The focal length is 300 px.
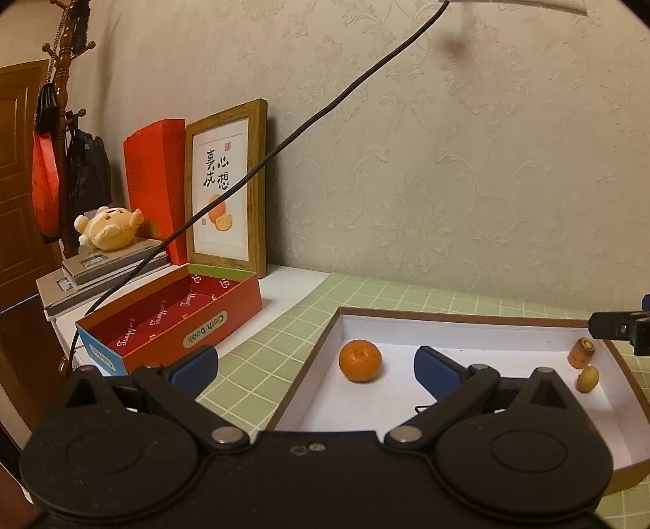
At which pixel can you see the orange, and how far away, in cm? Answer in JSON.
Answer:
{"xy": [360, 361], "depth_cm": 28.6}

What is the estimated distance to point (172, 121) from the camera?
610 millimetres

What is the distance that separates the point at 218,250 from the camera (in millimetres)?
646

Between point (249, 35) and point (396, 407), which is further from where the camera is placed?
point (249, 35)

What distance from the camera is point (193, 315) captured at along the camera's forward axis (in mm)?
340

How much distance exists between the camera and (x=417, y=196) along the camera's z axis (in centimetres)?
46.8

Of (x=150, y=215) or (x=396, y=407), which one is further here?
(x=150, y=215)

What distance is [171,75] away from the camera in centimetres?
65.9

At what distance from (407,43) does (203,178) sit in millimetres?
519

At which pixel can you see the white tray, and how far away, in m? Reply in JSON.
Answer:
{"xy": [455, 320], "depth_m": 0.317}

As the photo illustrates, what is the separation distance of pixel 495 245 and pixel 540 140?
7.35 inches

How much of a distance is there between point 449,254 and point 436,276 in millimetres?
47

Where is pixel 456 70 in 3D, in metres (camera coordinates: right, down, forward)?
(0.211, -0.318, 0.352)

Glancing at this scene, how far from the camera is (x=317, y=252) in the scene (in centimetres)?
61.1

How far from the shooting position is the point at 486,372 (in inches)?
3.44

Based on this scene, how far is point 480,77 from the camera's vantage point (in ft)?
1.10

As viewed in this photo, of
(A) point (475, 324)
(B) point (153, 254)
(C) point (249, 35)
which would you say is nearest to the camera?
(A) point (475, 324)

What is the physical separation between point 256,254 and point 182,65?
1.979 ft

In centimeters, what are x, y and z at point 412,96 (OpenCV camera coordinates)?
(14.9, -28.7, 40.7)
